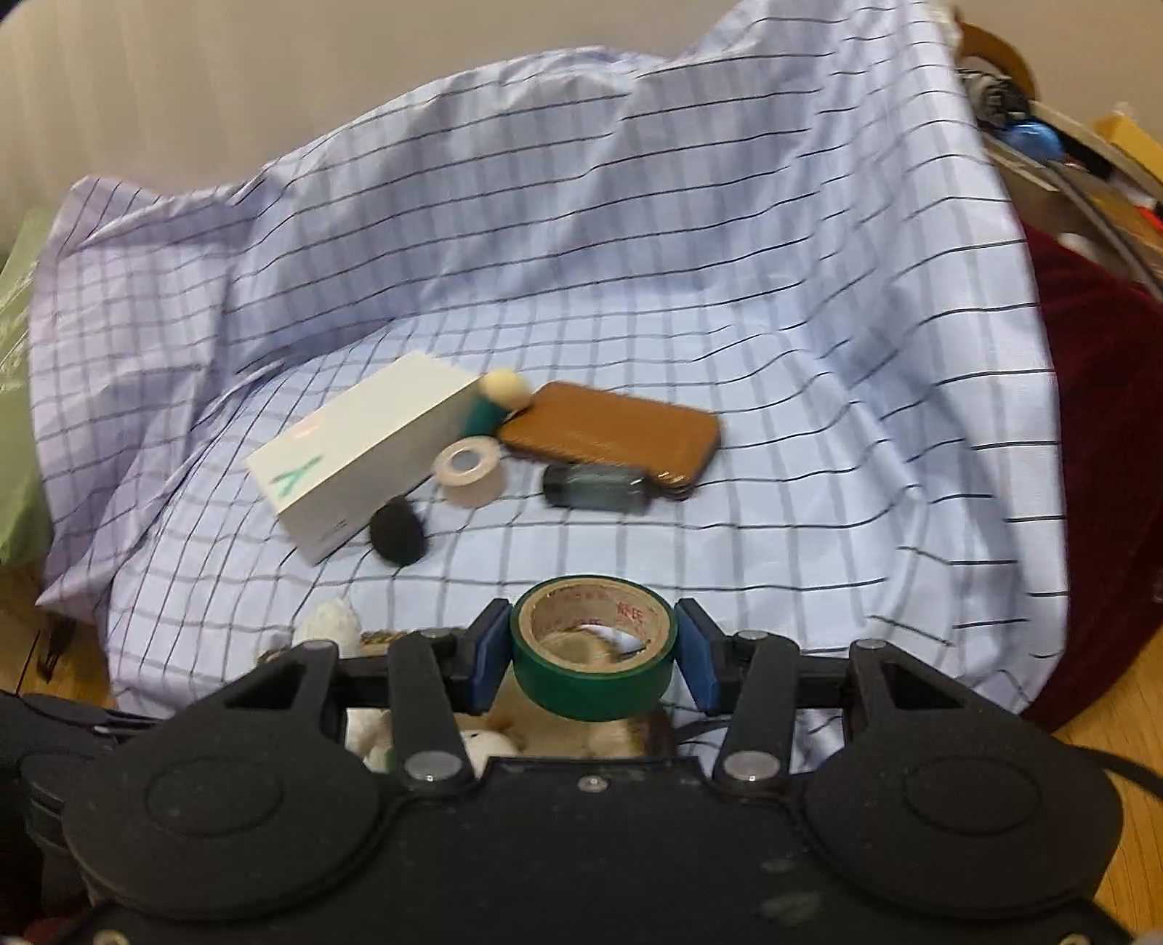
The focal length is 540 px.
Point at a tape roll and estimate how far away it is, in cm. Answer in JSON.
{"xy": [579, 677], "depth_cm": 11.1}
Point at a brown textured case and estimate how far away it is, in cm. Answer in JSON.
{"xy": [571, 421], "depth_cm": 39.4}
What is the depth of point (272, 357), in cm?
55.1
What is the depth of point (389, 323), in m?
0.59
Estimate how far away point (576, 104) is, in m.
0.44
